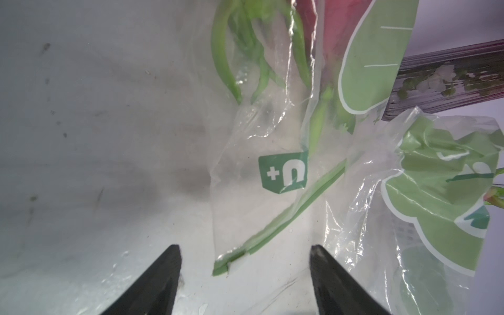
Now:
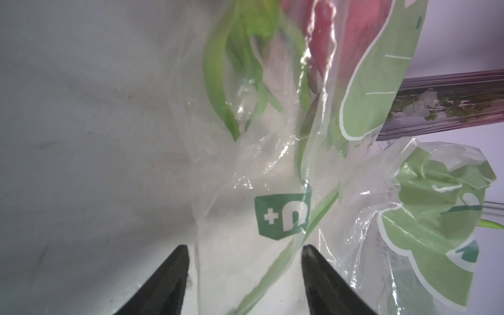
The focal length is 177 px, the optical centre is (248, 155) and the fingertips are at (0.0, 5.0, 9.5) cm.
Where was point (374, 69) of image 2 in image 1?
[370, 41]
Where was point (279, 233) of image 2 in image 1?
[280, 187]
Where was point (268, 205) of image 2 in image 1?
[270, 164]
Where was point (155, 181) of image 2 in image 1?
[177, 146]
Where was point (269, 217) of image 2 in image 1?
[271, 174]
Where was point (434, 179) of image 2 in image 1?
[439, 147]
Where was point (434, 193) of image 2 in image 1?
[439, 161]
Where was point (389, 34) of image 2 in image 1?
[382, 5]
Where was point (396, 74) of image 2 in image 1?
[396, 46]
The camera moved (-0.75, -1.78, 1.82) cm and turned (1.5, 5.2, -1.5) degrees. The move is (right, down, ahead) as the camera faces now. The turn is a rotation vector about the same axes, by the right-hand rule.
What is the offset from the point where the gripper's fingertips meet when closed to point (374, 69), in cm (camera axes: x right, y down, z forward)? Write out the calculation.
Match in image 1: (370, 41)
Lens distortion: small
With the camera's turn undone = (370, 41) rotated by (-1.5, -5.2, 1.5) degrees = (349, 56)
Shift in x = 349 - 374 = -25 px
Pixels from centre = 349 - 248 = 101 px
Depth = (focal length × move right - pixels from centre × move ahead) / shift = (177 × (-0.75) - 101 × 1.82) / (-25) = (-132.75 - 183.82) / (-25) = -316.57 / (-25) = 12.7 cm
Right of the camera ≈ 9.1 cm
Down from the camera ≈ -5.8 cm
Offset = (right, down, depth) - fingertips = (9.1, -5.8, 12.7) - (0.0, 5.0, 9.5) = (9.1, -10.8, 3.2) cm
Would the fingertips close on that exact spot? no
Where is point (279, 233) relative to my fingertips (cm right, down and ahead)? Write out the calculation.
Match in image 1: (280, 187)
Lens distortion: small, but non-square pixels can throw off triangulation
Depth by eye ≈ 10.1 cm
Right of the camera ≈ 1.8 cm
Down from the camera ≈ 4.2 cm
Offset = (right, down, depth) - fingertips = (1.8, 4.2, 10.1) - (0.0, 5.0, 9.5) = (1.8, -0.8, 0.6) cm
Would the fingertips close on that exact spot? maybe
